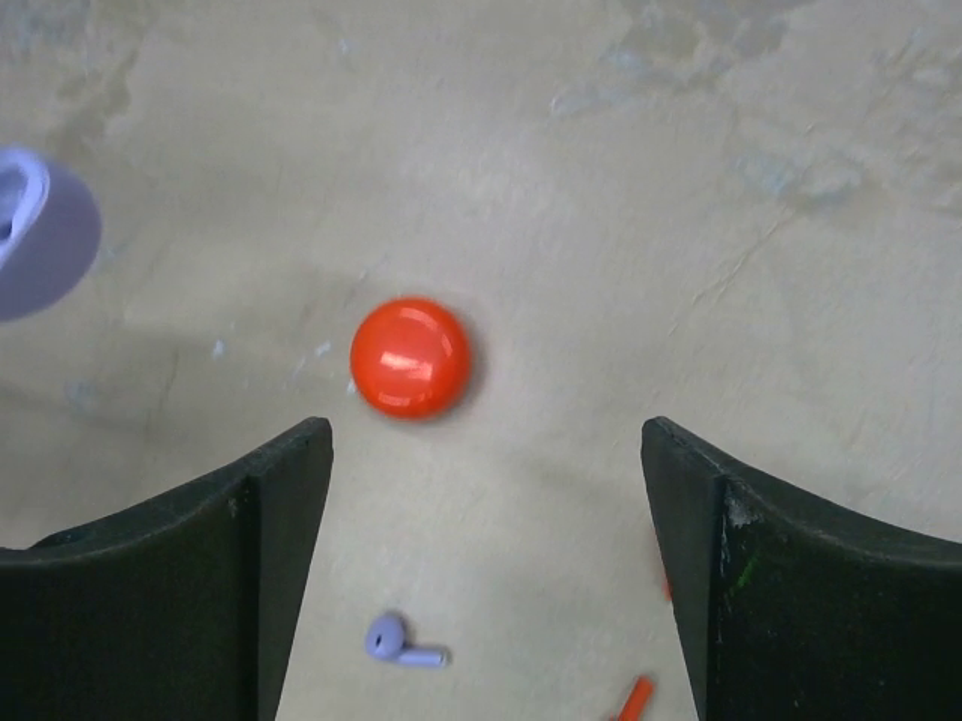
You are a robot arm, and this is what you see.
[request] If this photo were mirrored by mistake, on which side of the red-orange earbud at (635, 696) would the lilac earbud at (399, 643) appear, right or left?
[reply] right
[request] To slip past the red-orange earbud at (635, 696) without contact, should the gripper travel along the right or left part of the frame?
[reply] left
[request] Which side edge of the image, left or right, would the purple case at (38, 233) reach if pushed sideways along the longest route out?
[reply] right
